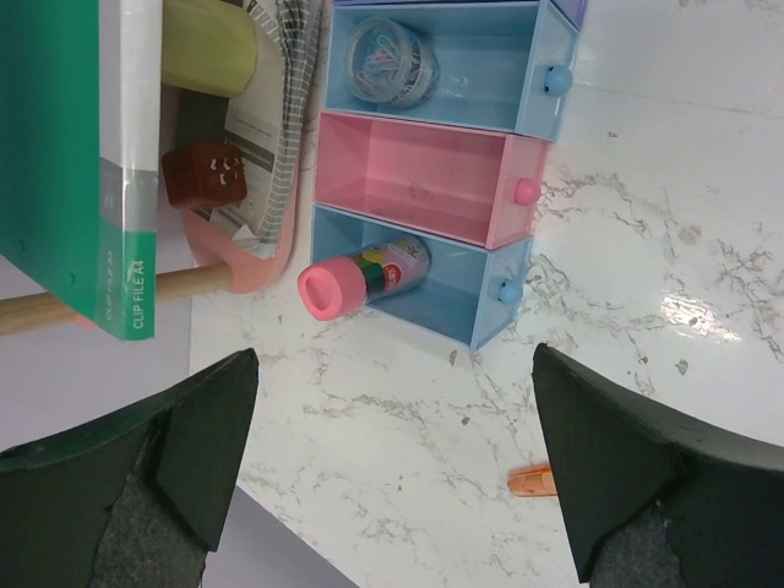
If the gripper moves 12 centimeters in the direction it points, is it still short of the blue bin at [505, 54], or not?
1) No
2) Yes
2
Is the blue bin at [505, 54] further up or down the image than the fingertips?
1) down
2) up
2
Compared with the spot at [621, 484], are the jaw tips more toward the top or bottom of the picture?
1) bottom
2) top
2
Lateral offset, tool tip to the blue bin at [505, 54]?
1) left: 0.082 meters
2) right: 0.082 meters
2
